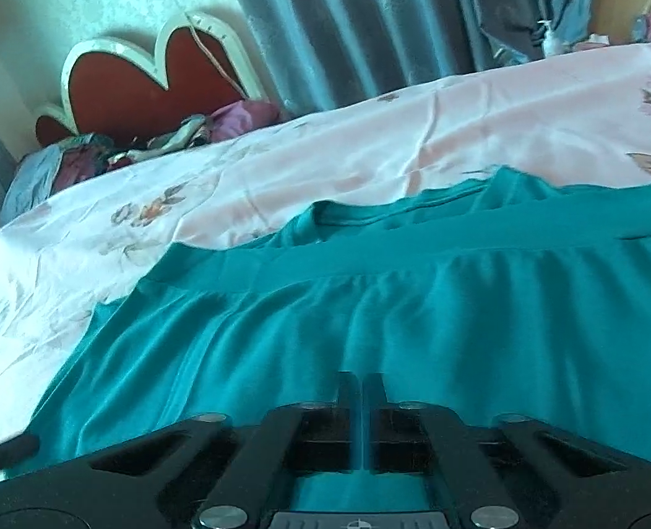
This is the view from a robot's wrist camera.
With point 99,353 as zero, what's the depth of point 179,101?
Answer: approximately 1.41 m
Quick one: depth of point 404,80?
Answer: approximately 1.49 m
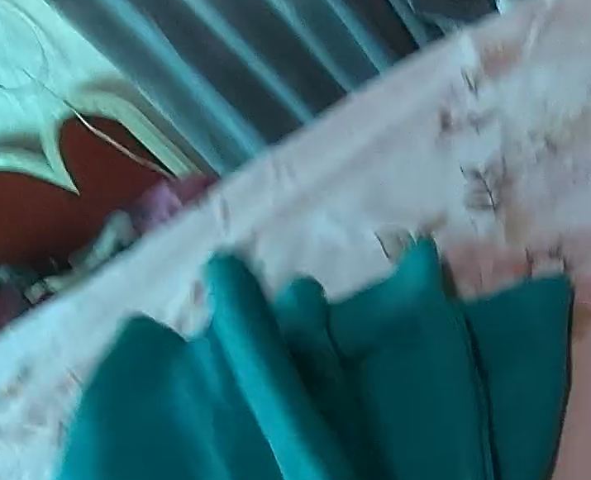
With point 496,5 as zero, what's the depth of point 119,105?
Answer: approximately 0.45 m
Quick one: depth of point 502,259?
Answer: approximately 0.27 m
